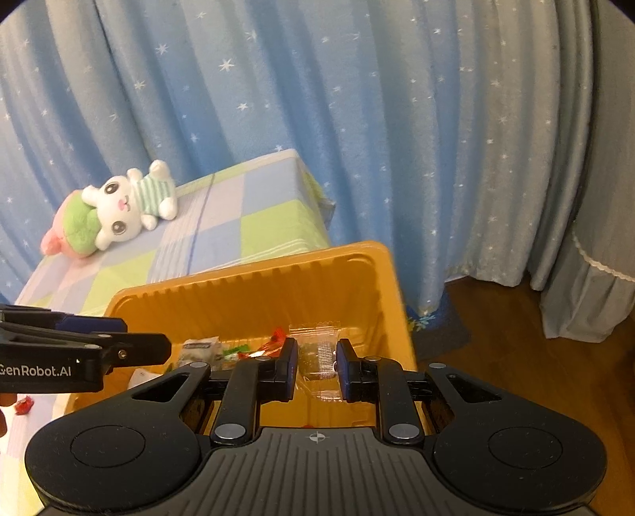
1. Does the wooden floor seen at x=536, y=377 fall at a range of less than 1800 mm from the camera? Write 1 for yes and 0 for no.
1
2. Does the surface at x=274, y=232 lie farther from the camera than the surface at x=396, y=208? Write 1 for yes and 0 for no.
0
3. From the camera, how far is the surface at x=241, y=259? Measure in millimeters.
Roughly 343 mm.
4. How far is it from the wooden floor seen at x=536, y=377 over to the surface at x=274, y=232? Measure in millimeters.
Roughly 1009 mm.
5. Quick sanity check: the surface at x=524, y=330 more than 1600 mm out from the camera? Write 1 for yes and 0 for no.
0
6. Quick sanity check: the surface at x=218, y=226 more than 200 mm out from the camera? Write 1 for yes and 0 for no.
1
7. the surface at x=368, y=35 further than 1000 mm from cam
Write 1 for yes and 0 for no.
0
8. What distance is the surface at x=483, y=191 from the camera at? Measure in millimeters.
Roughly 863 mm.
